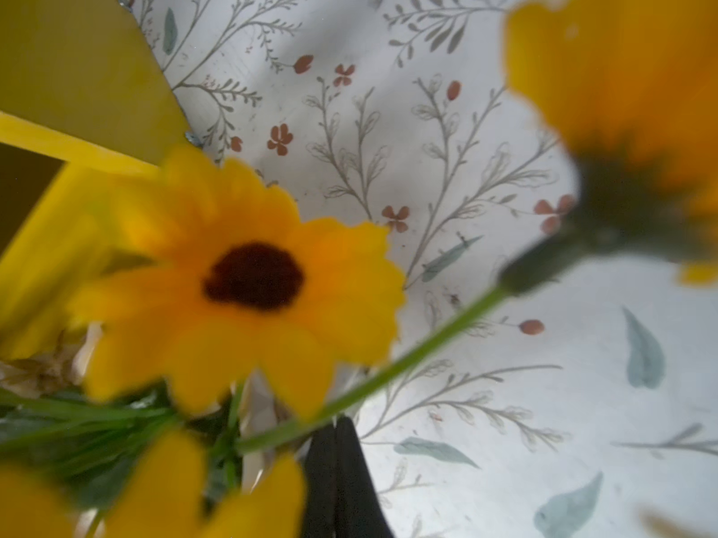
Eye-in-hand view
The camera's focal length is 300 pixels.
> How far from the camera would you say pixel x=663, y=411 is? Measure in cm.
11
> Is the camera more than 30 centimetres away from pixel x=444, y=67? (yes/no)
no
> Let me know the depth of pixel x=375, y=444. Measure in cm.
15
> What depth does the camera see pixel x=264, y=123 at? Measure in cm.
17
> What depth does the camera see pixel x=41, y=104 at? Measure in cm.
10
